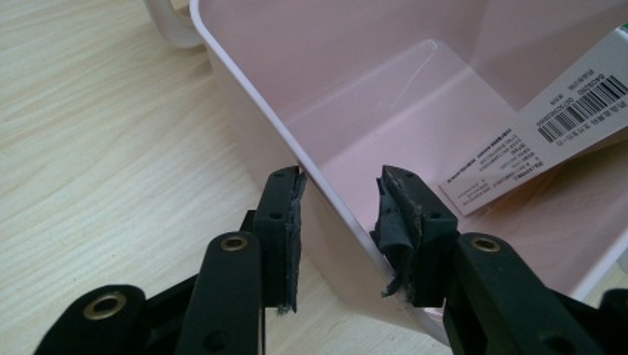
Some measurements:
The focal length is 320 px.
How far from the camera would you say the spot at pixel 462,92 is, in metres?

Roughly 0.266 m.

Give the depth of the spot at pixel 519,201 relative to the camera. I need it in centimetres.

Roughly 22.7 cm.

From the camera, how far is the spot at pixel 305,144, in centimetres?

Roughly 23.5 cm.

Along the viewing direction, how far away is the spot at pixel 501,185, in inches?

Roughly 7.4 in.

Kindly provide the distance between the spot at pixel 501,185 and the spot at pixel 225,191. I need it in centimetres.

Roughly 17.3 cm.

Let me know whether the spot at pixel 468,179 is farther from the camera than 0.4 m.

No.

